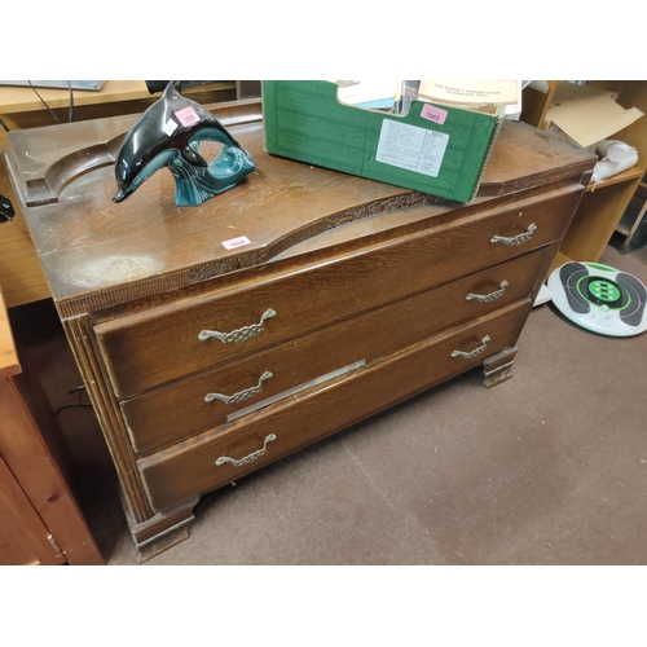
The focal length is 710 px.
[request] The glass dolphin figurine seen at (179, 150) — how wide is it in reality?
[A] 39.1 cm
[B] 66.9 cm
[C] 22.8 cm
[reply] C
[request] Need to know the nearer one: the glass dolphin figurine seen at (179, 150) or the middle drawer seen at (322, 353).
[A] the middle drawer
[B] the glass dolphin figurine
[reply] B
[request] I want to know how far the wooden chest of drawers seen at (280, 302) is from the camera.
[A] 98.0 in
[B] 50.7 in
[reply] B
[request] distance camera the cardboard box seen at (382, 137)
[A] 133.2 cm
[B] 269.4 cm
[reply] A
